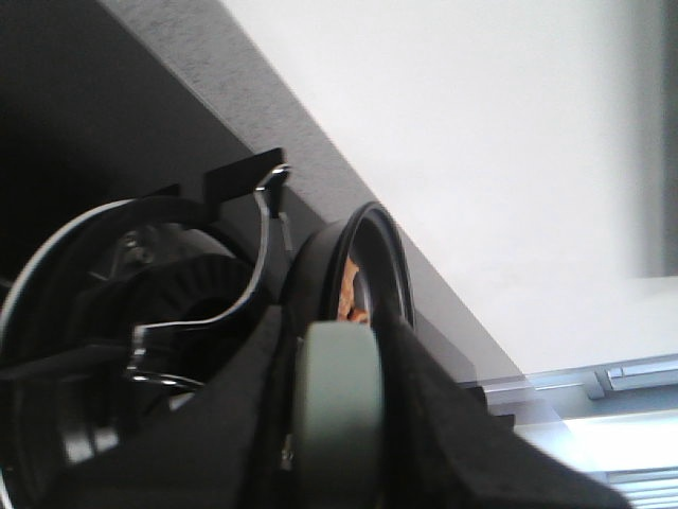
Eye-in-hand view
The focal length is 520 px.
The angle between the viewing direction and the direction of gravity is 65°.
